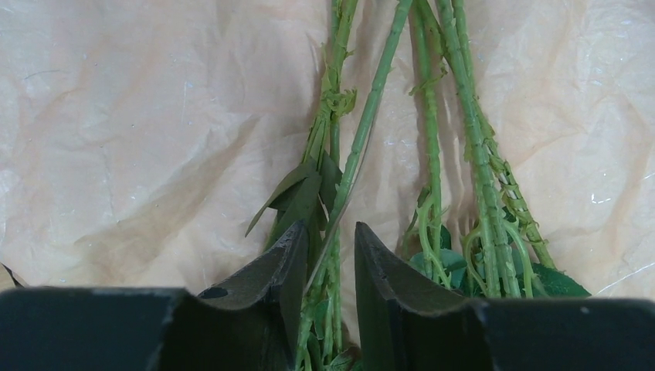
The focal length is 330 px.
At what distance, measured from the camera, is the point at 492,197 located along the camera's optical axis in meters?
0.148

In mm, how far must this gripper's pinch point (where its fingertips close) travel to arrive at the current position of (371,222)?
41

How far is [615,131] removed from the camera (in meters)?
0.167

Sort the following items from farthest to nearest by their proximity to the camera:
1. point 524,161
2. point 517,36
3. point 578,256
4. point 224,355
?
point 578,256 → point 524,161 → point 517,36 → point 224,355

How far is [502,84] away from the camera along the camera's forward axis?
154mm

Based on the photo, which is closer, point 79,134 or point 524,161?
point 79,134

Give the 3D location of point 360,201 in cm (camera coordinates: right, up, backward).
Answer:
(1.4, -0.7, -17.9)

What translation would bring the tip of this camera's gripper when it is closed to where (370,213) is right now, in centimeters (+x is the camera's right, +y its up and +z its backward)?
(2.1, 0.4, -3.2)

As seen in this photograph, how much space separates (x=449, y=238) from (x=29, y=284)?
0.221 m

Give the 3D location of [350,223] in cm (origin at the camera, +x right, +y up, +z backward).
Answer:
(0.9, -1.9, -18.4)

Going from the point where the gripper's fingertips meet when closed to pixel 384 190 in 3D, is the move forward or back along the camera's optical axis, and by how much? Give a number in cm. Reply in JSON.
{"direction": "forward", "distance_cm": 2.7}

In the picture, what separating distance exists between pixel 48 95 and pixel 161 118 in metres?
0.051

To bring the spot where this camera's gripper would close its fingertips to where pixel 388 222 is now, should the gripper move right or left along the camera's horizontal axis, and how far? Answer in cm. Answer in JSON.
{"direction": "right", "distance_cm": 3.1}

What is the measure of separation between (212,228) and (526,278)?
16.2 cm

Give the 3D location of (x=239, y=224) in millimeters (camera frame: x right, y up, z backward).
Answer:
(-51, -20, -183)

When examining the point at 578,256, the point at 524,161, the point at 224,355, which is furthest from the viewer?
the point at 578,256

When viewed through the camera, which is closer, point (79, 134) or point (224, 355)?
point (224, 355)

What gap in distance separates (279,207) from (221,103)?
0.053 meters

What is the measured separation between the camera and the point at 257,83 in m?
0.148

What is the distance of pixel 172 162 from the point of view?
15.4cm

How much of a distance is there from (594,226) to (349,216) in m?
0.138

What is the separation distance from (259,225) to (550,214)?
0.529ft

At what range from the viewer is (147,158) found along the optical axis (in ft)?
0.502

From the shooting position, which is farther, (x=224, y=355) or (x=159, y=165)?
(x=159, y=165)

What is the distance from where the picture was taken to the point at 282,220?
14.8cm

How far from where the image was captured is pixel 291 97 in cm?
15.1

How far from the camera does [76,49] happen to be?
0.146 meters
